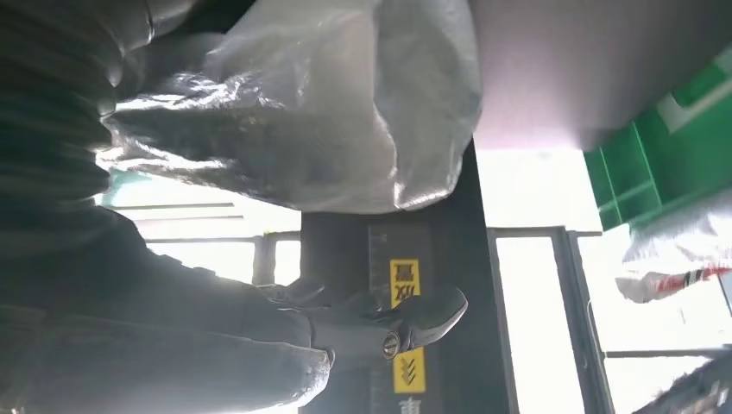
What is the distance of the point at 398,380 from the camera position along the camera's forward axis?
27.1cm

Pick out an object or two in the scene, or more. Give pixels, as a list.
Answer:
- bag [328, 113]

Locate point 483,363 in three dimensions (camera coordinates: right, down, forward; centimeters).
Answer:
(9.0, 11.5, 28.1)

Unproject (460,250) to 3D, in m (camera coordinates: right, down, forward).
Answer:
(0.080, 0.032, 0.310)

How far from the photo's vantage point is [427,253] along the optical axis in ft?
1.005

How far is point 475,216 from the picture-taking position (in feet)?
1.062

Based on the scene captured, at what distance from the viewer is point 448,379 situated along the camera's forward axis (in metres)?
0.275

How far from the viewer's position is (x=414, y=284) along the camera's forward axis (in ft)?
0.975

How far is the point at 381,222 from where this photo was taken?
1.009 feet

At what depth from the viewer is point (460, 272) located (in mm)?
303

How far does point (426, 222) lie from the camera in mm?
315
